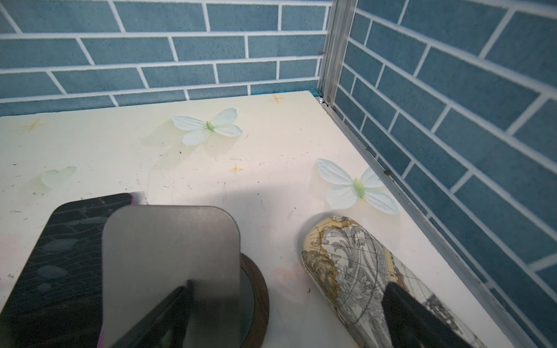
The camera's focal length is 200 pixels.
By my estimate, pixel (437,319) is 4.6 in from the camera.
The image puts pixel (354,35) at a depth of 14.7 in.
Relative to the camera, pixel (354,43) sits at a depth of 14.8 in.
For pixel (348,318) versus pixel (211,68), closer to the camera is pixel (348,318).
